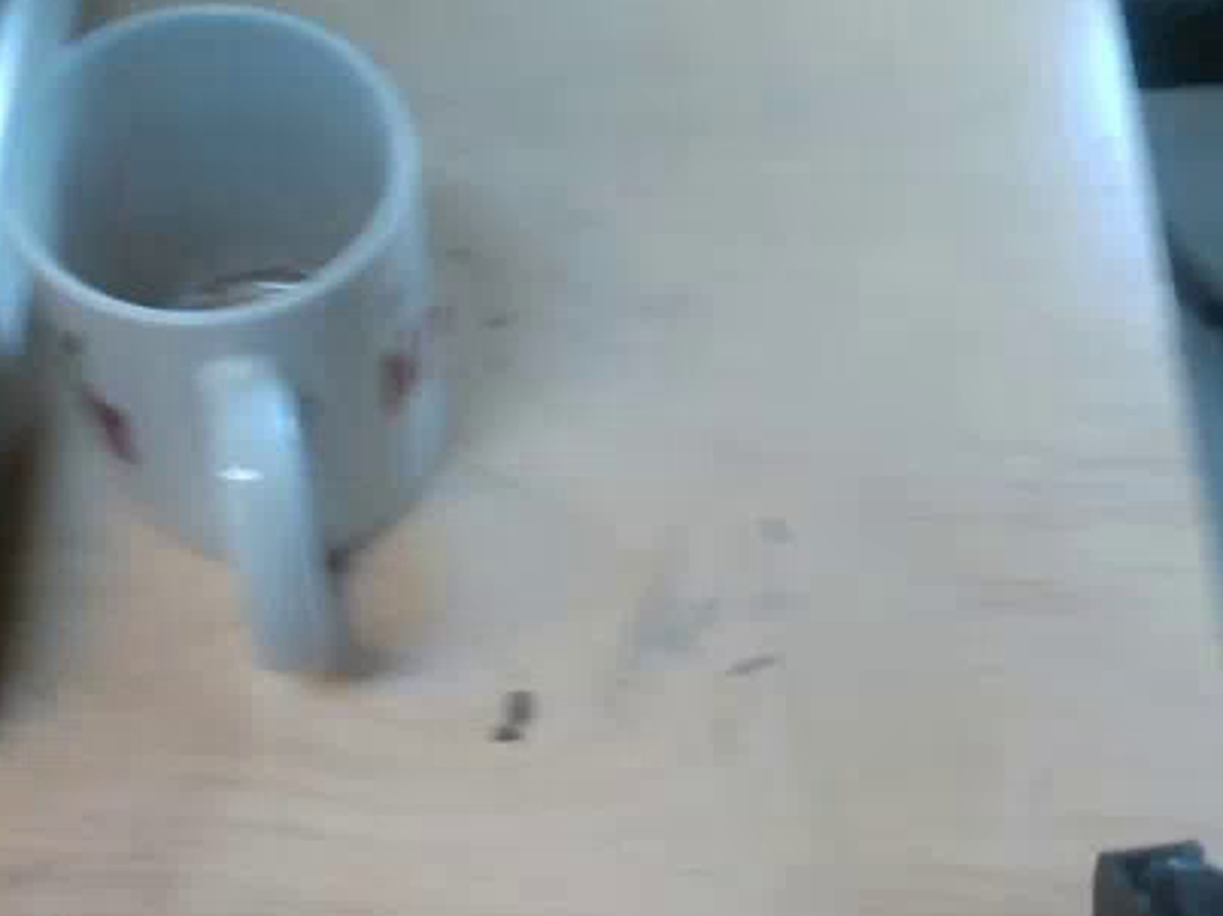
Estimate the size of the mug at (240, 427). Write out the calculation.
Actual span ≈ 13.6 cm
Opposite edges: (197, 8), (265, 663)
Apparent span = √((265 − 197)² + (663 − 8)²) = 659 px
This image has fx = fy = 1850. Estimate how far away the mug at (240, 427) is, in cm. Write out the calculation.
Distance from the camera = focal length × actual span ÷ apparent span = 1850 × 13.6 ÷ 659 = 38.2 cm
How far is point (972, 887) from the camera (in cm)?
39.6
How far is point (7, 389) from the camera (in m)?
0.43
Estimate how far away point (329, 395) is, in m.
0.38
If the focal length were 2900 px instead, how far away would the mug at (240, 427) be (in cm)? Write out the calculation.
Distance from the camera = focal length × actual span ÷ apparent span = 2900 × 13.6 ÷ 659 = 59.8 cm
